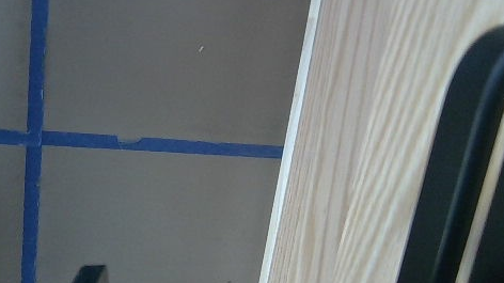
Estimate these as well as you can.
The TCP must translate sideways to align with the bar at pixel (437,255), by 1.5 in right.
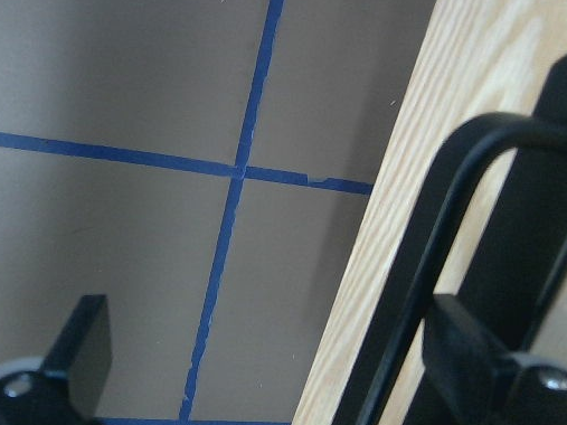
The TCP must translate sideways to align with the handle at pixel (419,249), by 1.5 in right.
